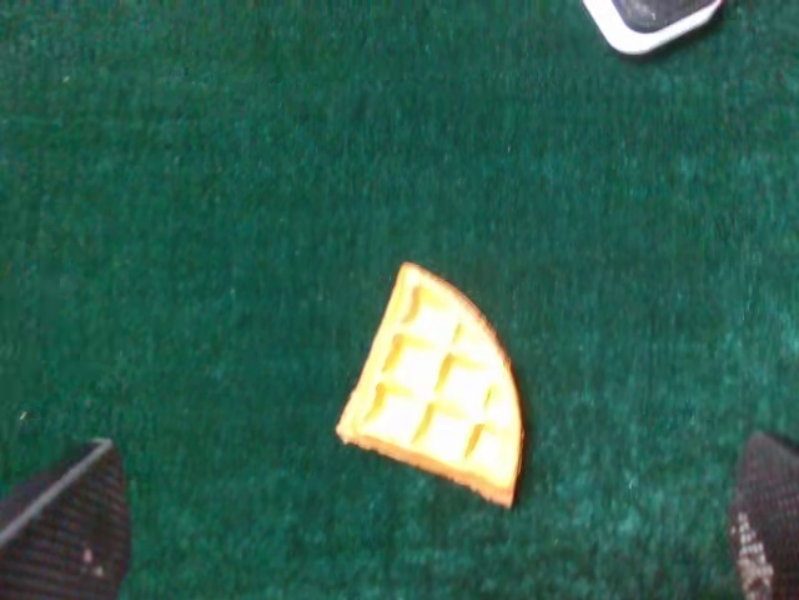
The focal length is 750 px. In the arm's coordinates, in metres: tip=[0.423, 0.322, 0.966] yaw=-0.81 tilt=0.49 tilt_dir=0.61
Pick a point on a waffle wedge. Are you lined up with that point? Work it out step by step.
Waffle wedge: at (437, 389)
Spot straight below the gripper: (376, 411)
Gap right in the picture ≈ 0.027 m
Gap up in the picture ≈ 0.009 m
Picture right, in the arm's axes = (cos(yaw), sin(yaw)) = (cos(-0.81), sin(-0.81)) = (0.689, -0.724)
Picture up, in the arm's axes = (-sin(yaw), cos(yaw)) = (0.724, 0.689)
Move = gap right * picture right + gap up * picture up = 0.027 * (0.689, -0.724) + 0.009 * (0.724, 0.689) = (0.025, -0.013) m
Goal = tip + move = (0.423, 0.322) + (0.025, -0.013) = (0.448, 0.309) m
Length of the move = sqrt(0.025^2 + (-0.013)^2) = 0.028 m
Lined up (within 0.02 m)? 0.028 >= 0.02, so no
